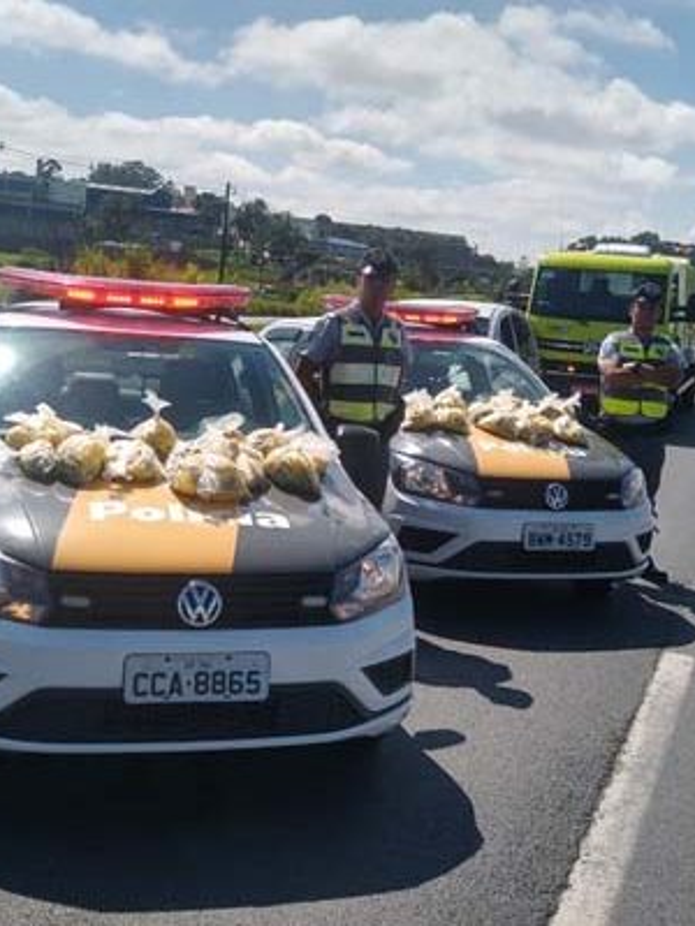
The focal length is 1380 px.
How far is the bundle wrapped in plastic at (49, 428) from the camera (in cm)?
496.9
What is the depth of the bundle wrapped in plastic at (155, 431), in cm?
519.1
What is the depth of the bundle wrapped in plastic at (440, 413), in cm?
814.8
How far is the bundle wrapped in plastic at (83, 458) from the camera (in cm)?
479.3
